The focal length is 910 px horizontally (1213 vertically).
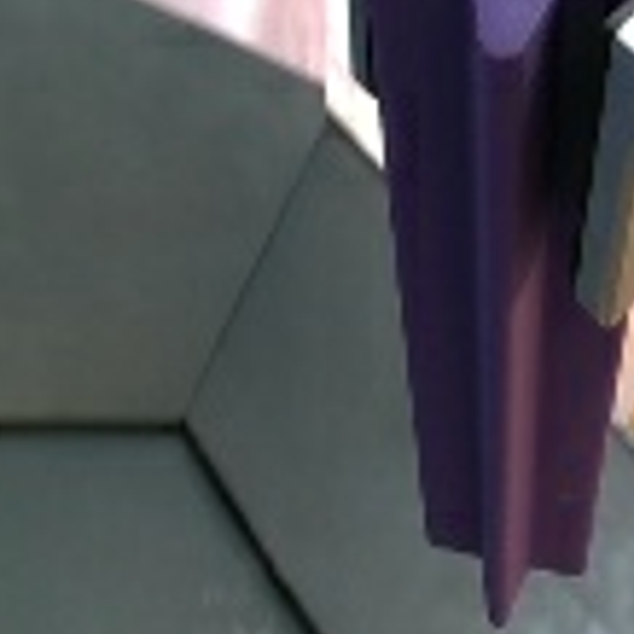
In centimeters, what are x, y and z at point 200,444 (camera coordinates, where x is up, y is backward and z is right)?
(-6.0, -58.8, -7.1)

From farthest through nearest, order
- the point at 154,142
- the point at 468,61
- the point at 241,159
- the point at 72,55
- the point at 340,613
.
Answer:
the point at 241,159 > the point at 154,142 > the point at 72,55 > the point at 340,613 > the point at 468,61

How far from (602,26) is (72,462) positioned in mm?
456

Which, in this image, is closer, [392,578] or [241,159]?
[392,578]

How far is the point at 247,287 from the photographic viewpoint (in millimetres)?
645

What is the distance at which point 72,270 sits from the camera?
54.6cm

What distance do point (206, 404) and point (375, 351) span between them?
111 millimetres

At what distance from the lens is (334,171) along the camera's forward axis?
0.685m

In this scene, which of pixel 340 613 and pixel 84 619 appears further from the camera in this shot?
pixel 340 613

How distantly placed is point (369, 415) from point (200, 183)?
6.37 inches

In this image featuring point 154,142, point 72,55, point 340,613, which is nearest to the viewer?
point 340,613

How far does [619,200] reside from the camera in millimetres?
112

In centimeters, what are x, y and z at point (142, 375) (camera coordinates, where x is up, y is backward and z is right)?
(-2.7, -57.7, -10.5)

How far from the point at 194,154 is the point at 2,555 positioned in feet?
0.795

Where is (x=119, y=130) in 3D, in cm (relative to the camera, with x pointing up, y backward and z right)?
(8.5, -57.6, -11.8)

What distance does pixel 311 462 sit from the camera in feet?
1.863

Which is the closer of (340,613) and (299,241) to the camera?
(340,613)

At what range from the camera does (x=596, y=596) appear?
49.6 centimetres

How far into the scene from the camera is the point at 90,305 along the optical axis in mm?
554

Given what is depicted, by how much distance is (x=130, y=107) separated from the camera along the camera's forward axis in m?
0.585

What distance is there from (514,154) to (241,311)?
526 mm

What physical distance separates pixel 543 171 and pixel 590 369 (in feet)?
0.120

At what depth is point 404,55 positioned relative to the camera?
0.407ft
